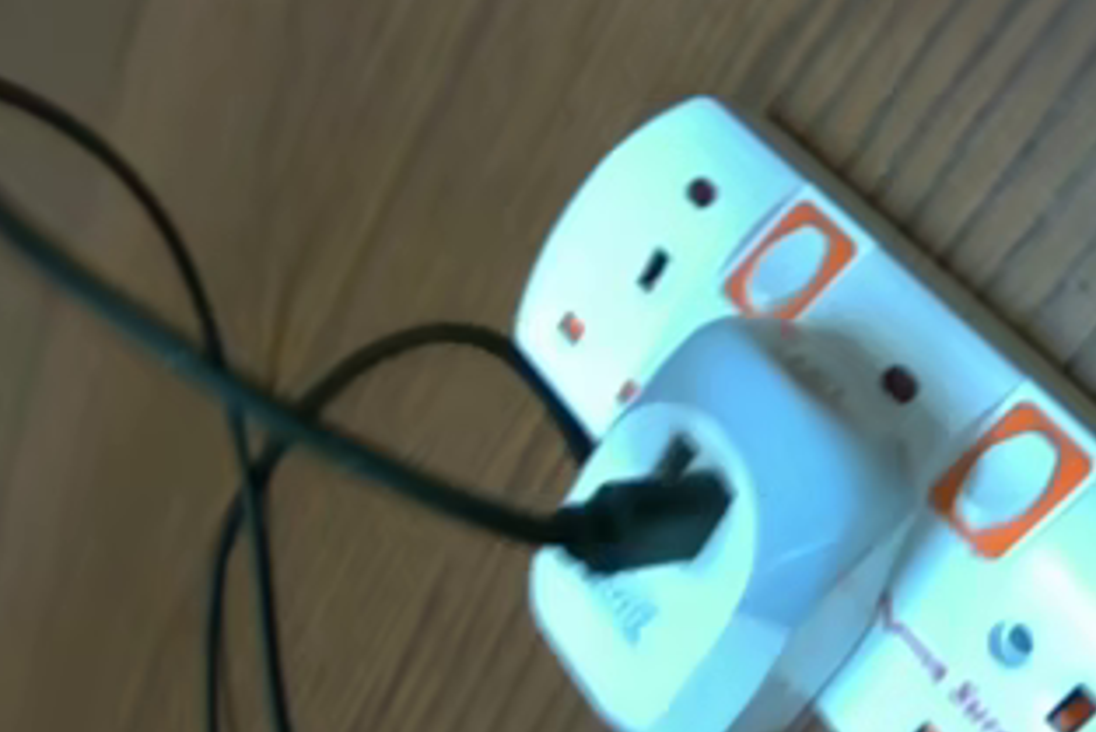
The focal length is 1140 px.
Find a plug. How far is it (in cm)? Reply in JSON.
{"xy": [705, 642], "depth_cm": 16.9}
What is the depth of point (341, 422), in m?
0.339
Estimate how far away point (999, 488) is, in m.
0.176
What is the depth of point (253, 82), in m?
0.363
